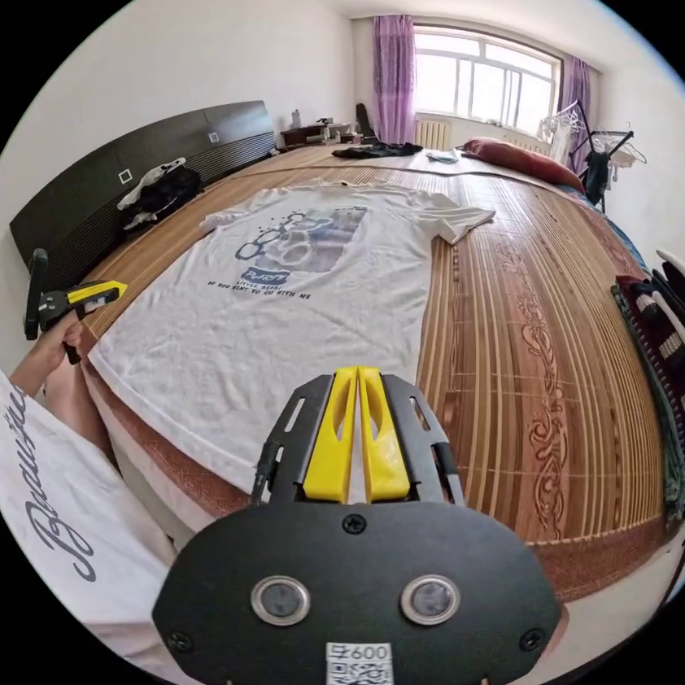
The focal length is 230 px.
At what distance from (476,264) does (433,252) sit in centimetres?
8.5

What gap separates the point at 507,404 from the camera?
18.1cm

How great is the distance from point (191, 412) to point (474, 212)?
2.121 feet

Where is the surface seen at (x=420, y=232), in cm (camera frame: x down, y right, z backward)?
(-22.7, 15.6, -41.9)

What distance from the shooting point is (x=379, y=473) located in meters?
0.062

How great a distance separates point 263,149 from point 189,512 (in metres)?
2.571

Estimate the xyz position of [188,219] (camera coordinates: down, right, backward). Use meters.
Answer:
(-0.457, -0.589, -0.680)

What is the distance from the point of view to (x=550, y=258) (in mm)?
294

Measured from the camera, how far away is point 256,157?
1.622m

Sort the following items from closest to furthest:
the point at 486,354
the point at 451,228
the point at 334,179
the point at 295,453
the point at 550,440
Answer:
the point at 295,453 < the point at 550,440 < the point at 486,354 < the point at 451,228 < the point at 334,179

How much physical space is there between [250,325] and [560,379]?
0.398 metres

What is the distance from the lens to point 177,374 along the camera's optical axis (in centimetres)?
27.2

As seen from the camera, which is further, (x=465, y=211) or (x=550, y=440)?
(x=465, y=211)

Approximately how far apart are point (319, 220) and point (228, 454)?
1.629 feet

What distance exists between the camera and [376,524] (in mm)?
43

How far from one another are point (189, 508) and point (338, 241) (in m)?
0.485

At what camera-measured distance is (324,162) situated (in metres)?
0.945

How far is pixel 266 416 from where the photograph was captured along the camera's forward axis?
0.229 m

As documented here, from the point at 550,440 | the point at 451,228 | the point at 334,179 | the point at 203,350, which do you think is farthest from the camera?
the point at 334,179

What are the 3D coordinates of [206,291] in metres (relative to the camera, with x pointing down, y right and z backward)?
(-0.092, -0.251, -0.374)

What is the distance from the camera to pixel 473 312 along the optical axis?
10.58 inches

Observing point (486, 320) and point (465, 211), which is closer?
point (486, 320)

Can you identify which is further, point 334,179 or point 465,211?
point 334,179
